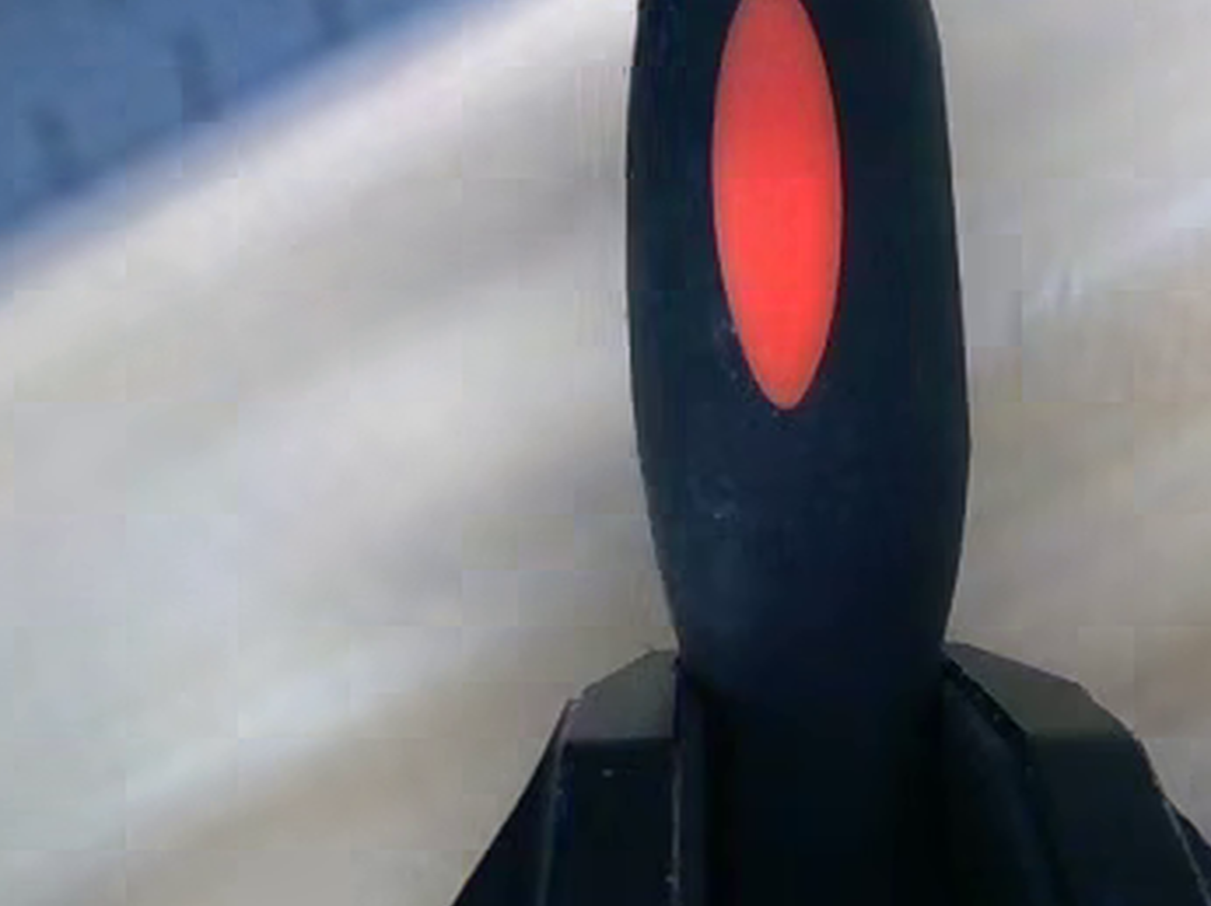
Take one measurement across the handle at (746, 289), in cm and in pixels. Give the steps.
Actual size ≈ 2.1 cm
Edges: (633, 298), (954, 275)
Size in the image = √((954 − 633)² + (298 − 275)²) = 322 px
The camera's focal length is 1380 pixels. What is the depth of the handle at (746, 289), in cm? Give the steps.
Distance = focal length × actual size ÷ size in the image = 1380 × 2.1 ÷ 322 = 9.0 cm
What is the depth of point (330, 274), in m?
0.182
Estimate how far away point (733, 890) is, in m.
0.083
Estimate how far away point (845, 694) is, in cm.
8.4
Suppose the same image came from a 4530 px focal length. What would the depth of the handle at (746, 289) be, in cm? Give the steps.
Distance = focal length × actual size ÷ size in the image = 4530 × 2.1 ÷ 322 = 29.5 cm
